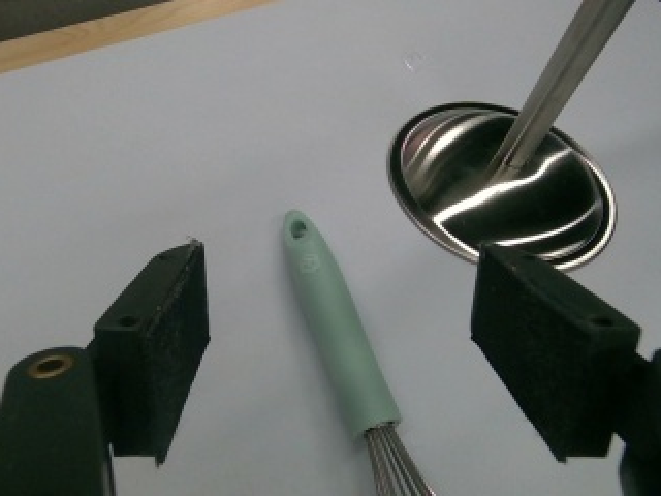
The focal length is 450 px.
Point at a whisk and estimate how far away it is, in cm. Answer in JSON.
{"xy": [370, 410], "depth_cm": 18.3}
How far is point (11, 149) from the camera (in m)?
0.287
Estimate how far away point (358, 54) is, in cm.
36.2
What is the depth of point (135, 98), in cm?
32.0
